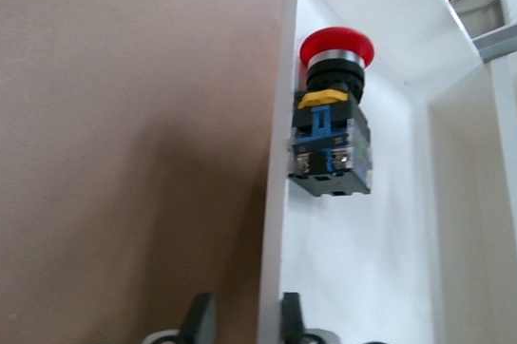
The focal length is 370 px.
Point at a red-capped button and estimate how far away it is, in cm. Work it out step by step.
Location: (329, 38)
Edges: (301, 46), (373, 47)
Apparent size = sqrt((373 - 301)**2 + (47 - 46)**2) = 72 px
Actual size ~ 3.8 cm
Distance = focal length * actual size / apparent size = 370 * 3.8 / 72 = 19.5 cm
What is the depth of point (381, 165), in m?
0.260
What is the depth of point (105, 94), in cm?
26.2
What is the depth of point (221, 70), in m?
0.354
